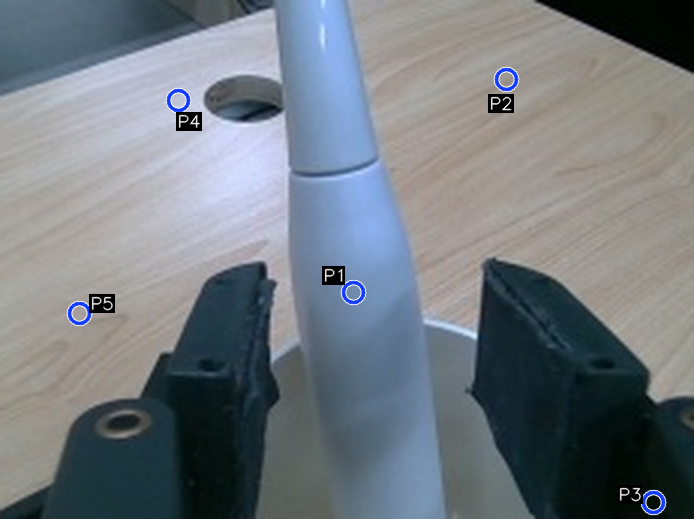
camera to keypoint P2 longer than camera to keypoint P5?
Yep
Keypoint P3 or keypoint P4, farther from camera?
Keypoint P4
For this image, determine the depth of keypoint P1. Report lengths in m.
~0.097 metres
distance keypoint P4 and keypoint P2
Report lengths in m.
~0.198 metres
